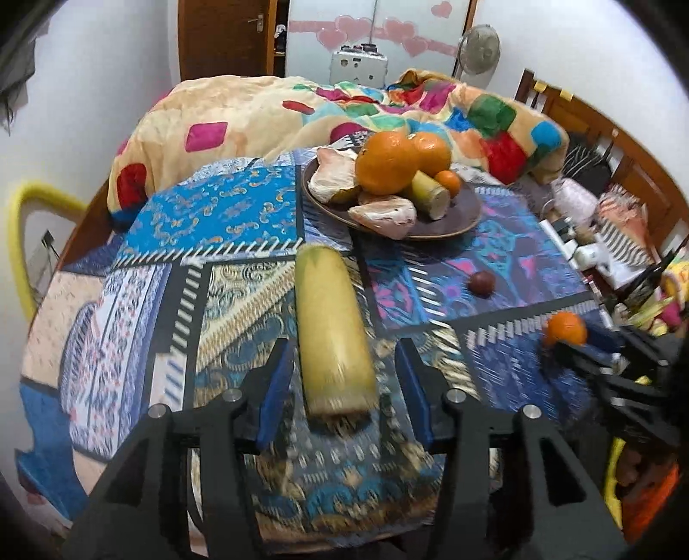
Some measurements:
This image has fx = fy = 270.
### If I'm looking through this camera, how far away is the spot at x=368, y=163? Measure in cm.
21.1 centimeters

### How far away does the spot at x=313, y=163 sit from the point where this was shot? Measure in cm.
27.8 centimeters

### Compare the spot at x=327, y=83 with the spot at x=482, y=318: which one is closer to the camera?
the spot at x=482, y=318

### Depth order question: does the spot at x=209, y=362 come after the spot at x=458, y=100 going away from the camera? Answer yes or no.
no

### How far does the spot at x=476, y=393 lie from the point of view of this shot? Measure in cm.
14.2 centimeters

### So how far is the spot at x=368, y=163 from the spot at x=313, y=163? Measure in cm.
9.2 centimeters

